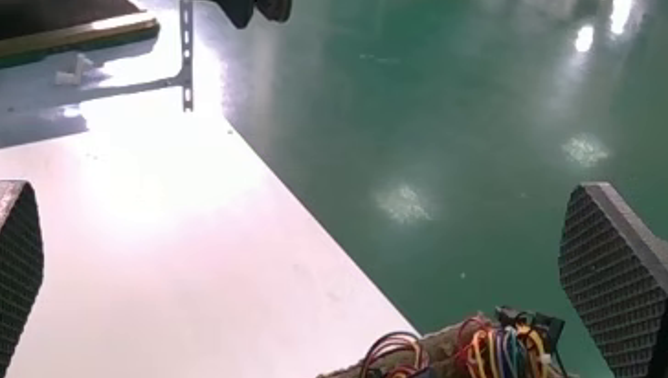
Is the camera more than 140 cm away from the spot at pixel x=340, y=221? -> Yes
Is the camera more than 80 cm away from the spot at pixel x=24, y=54? -> Yes
Is the camera more than 40 cm away from the spot at pixel x=123, y=180? -> Yes
Is the camera more than 500 cm away from the spot at pixel x=362, y=167? -> No
Is the camera more than 400 cm away from the spot at pixel x=523, y=33? -> No
